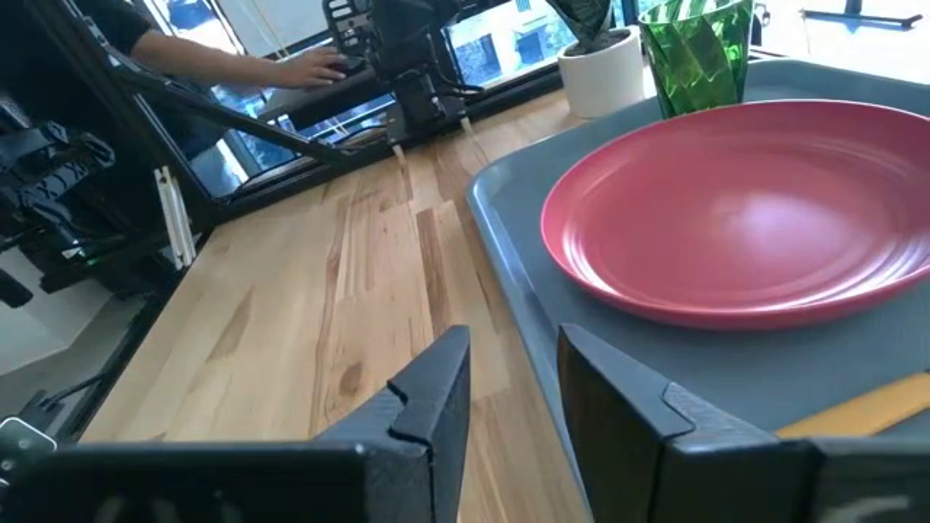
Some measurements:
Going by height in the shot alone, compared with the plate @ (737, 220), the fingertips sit lower.
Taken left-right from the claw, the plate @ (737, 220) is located 17.1 centimetres to the right.
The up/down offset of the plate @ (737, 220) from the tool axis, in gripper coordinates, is 3.1 centimetres down.
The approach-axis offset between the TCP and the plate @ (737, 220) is 21.8 centimetres.
